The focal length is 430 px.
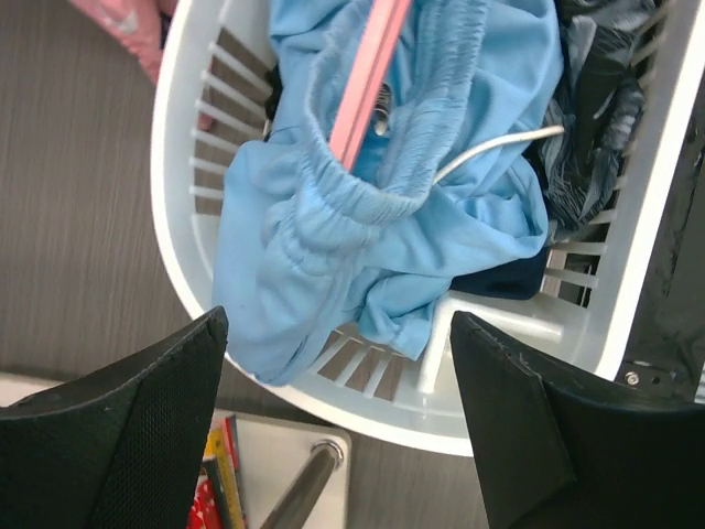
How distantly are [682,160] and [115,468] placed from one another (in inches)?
18.15

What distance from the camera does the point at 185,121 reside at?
322mm

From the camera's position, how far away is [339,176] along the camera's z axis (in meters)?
0.155

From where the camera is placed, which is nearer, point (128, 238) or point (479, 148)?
point (479, 148)

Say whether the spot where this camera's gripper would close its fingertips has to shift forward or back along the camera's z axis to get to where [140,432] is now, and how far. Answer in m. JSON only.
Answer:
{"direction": "back", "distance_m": 0.064}

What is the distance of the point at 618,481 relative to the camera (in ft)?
0.208

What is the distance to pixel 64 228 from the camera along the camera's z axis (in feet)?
1.698

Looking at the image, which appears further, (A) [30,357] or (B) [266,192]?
(A) [30,357]

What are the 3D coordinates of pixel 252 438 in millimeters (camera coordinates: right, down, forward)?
(-93, 158, 399)

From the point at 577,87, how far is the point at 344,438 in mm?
330

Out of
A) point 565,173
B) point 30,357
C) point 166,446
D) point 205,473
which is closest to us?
point 166,446

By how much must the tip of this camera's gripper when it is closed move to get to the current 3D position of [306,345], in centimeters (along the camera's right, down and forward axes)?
(-1.9, 2.0, 6.2)

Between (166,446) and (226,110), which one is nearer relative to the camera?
(166,446)

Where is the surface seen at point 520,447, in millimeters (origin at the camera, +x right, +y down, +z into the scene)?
(37, 40, 96)

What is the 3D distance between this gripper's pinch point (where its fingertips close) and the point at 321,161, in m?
0.058

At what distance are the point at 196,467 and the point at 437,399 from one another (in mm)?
223

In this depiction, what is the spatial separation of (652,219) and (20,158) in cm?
65.8

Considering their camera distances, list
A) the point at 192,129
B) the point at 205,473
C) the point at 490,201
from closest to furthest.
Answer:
the point at 490,201 < the point at 192,129 < the point at 205,473

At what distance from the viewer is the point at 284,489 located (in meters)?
0.395

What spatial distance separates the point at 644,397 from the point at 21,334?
65.8 cm

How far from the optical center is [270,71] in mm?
399

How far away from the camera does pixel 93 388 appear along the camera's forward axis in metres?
0.081

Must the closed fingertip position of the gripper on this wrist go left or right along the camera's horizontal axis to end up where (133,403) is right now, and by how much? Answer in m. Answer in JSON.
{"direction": "left", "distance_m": 0.039}

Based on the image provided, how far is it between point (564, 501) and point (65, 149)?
61.1cm

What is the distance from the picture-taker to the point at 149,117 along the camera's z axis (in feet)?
1.601

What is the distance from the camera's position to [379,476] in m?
0.440

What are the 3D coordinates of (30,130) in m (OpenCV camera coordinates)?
(-0.397, -0.168, 0.526)
